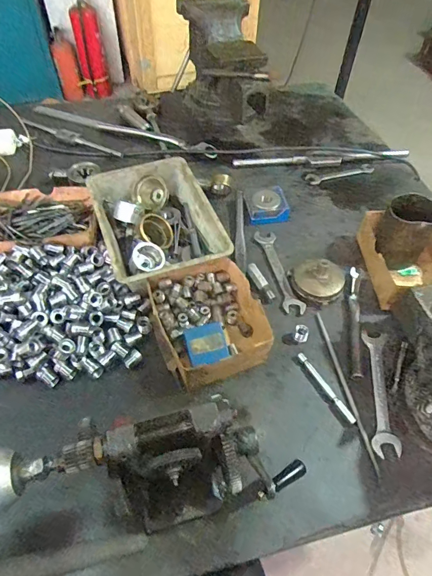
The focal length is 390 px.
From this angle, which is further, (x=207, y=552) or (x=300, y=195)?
(x=300, y=195)

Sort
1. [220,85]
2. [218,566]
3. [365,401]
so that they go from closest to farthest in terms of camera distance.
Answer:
[218,566]
[365,401]
[220,85]

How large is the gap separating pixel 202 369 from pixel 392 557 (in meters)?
0.782

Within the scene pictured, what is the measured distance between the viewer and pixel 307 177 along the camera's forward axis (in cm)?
78.8

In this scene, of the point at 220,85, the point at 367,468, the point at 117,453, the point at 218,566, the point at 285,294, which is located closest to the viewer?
the point at 117,453

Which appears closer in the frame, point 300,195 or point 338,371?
point 338,371

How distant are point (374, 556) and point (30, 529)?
82.6 cm

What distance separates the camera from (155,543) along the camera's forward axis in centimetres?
39.7

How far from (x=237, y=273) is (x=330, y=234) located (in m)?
0.217

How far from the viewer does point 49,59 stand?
2195 millimetres

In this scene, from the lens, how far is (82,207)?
2.290ft

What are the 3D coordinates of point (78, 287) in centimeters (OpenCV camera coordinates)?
(-19.0, 0.0, 53.6)

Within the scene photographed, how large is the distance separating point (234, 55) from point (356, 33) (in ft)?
2.033

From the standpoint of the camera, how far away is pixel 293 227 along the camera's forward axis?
695 mm

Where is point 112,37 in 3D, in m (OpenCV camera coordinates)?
(-0.570, -1.371, 2.134)

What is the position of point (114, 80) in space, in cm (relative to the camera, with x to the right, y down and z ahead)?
(-60.7, -123.4, 232.1)

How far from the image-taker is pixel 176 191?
71.3 centimetres

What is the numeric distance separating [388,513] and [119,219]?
1.813 ft

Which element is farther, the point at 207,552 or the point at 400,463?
the point at 400,463

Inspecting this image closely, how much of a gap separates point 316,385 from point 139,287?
28.1 centimetres

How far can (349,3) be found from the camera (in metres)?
1.143

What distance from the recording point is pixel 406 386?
0.499 m

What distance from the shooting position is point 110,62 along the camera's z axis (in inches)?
87.73
